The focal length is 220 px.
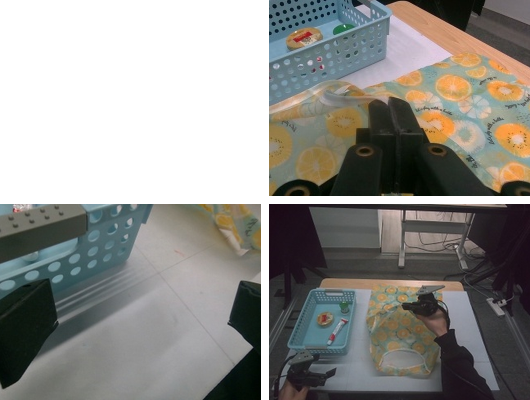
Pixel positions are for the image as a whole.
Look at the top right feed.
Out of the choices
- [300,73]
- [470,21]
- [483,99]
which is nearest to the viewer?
[300,73]

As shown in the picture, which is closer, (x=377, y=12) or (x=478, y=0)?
(x=377, y=12)

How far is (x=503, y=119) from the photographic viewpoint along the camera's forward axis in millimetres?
298

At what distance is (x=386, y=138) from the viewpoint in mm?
80

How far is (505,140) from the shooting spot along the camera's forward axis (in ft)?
0.914

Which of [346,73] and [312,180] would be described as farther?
[346,73]

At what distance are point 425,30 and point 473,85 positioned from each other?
209mm

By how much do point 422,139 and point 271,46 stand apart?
45.0cm

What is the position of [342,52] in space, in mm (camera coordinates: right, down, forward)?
(-86, -69, 321)

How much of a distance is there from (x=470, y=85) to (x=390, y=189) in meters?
0.284

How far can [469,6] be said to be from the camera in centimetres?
128.1

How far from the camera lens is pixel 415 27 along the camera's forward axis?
503 mm

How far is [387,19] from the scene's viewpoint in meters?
0.336

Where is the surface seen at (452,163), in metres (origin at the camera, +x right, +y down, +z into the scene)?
(0.016, 0.020, 0.068)

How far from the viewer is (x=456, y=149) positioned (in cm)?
26.8

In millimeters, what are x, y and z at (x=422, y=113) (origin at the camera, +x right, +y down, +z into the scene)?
(30, 21, 305)

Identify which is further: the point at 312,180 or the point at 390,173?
the point at 312,180

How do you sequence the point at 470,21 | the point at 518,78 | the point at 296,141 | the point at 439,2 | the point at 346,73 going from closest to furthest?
the point at 296,141 < the point at 346,73 < the point at 518,78 < the point at 439,2 < the point at 470,21

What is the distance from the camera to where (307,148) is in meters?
0.256

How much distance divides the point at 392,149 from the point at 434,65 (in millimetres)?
301

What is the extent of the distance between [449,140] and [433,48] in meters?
0.201

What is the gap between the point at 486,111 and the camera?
1.012 ft

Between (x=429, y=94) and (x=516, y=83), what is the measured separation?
129 mm
